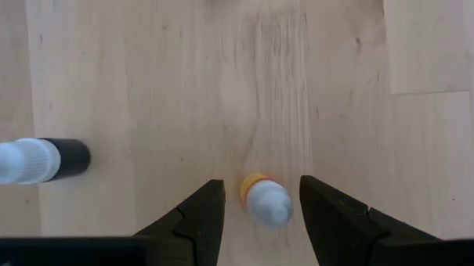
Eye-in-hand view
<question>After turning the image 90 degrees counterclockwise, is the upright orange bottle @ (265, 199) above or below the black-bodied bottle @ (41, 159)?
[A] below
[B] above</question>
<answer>[B]</answer>
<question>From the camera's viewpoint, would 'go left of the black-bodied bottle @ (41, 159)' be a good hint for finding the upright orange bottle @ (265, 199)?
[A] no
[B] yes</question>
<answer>[A]</answer>
